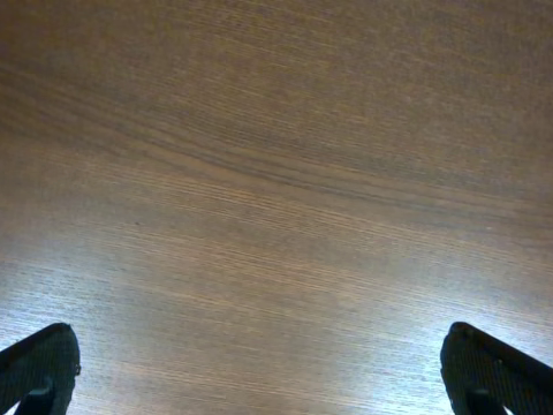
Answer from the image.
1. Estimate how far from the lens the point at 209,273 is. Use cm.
29.8 cm
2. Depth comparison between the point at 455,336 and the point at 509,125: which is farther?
the point at 509,125
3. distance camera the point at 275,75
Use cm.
27.0 cm
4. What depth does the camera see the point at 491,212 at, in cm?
29.8 cm
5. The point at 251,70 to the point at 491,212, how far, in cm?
21.4 cm
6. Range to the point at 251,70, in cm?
26.8 cm
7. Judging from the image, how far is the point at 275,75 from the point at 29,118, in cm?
18.4 cm
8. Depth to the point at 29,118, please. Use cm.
26.8 cm
